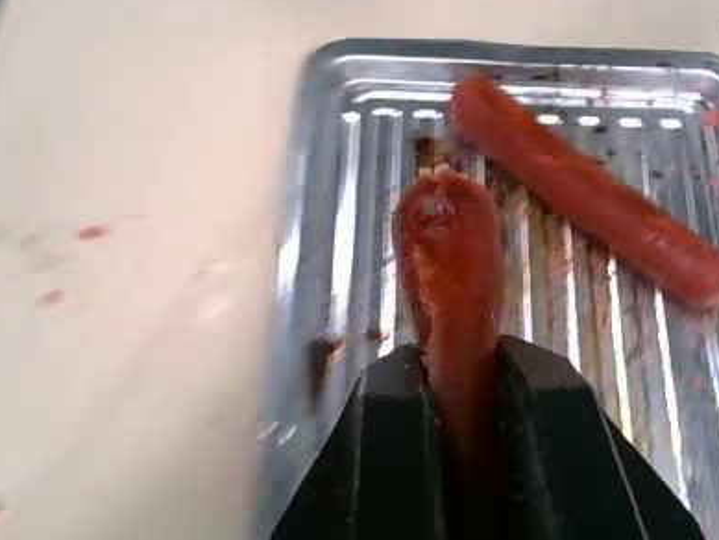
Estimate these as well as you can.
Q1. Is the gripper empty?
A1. No, something is held between its jaws.

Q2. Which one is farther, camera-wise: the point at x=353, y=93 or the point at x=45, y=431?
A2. The point at x=353, y=93

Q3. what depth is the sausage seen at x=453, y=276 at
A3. 87 mm

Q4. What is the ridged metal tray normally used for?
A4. Cooking or holding food

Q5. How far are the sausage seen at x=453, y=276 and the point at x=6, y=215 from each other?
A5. 163 mm

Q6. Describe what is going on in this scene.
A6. A dark two-fingered gripper is holding a reddish sausage over a ridged, shiny metal tray. Another sausage lies on the tray, which has brown and red stains. The tray sits on a pale surface with a few small red marks on it.

